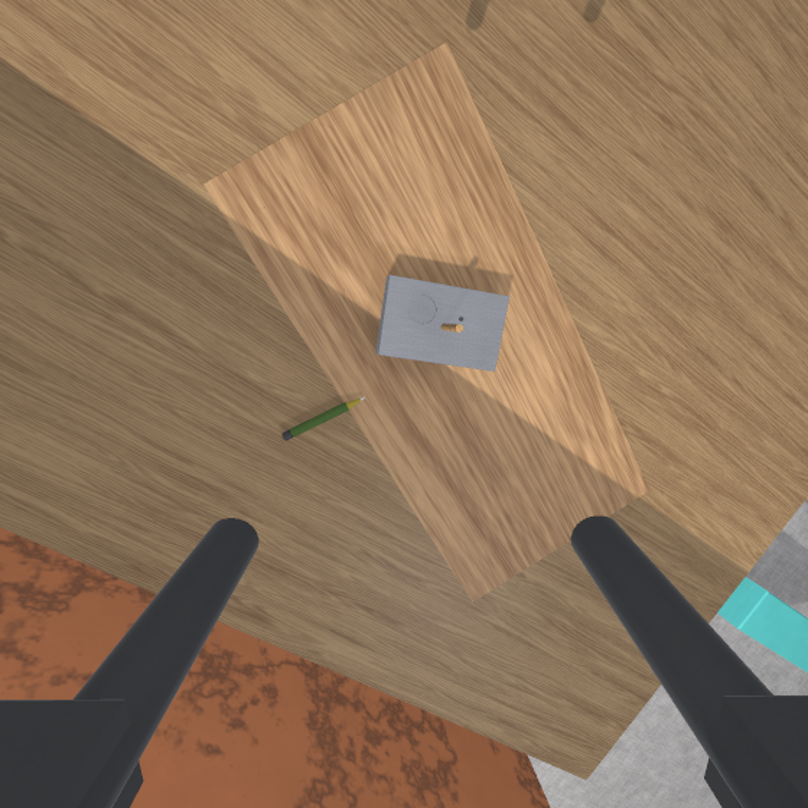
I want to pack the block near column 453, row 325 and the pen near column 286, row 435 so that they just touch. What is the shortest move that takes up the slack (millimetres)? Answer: 49
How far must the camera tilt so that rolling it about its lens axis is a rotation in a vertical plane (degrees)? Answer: 75
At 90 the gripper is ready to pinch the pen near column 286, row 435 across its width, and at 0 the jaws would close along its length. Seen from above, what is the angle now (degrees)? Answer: 25
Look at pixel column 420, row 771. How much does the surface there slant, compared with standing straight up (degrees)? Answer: 0
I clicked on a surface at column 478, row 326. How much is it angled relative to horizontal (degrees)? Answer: 0
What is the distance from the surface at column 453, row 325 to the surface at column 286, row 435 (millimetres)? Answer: 209
